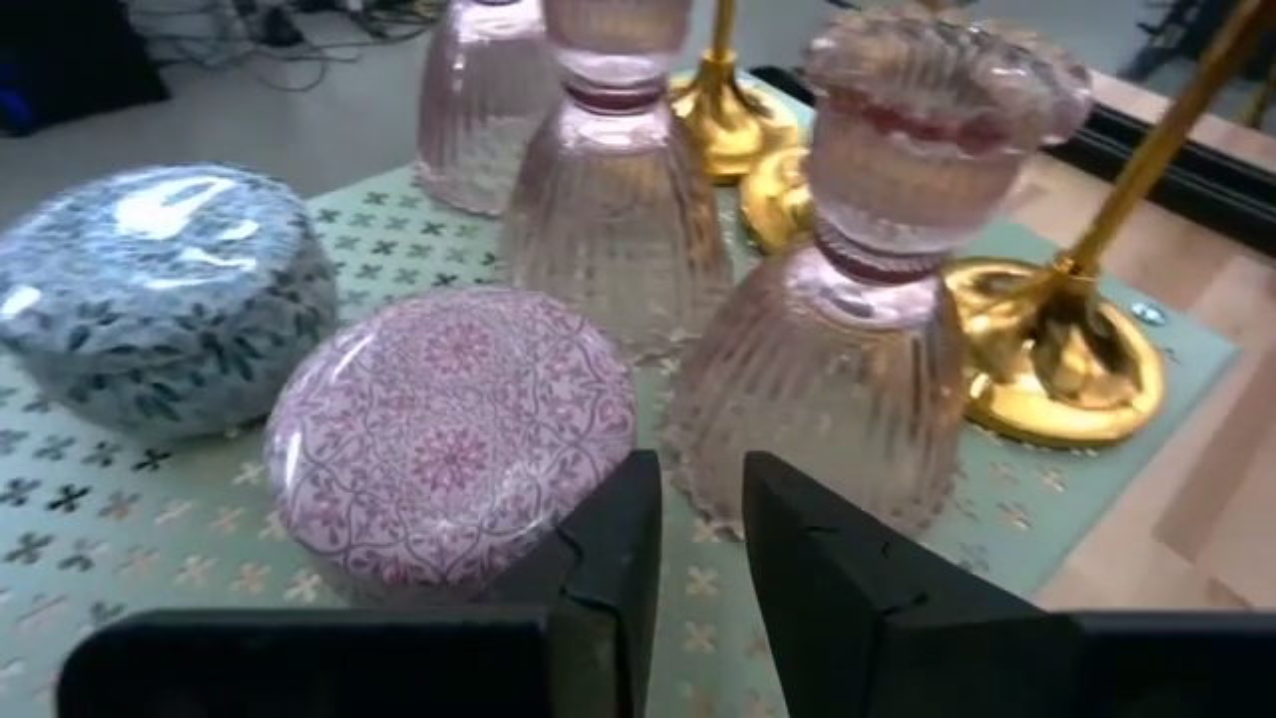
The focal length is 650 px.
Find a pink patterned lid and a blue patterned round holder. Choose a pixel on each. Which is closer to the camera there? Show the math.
Pink patterned lid: at (449, 429), depth ≈ 9.4 cm
Blue patterned round holder: at (170, 288), depth ≈ 12.1 cm
Comparison: 9.4 < 12.1
Closer to the camera: pink patterned lid
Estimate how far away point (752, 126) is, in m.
0.224
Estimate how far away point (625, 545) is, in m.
0.071
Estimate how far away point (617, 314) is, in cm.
17.2
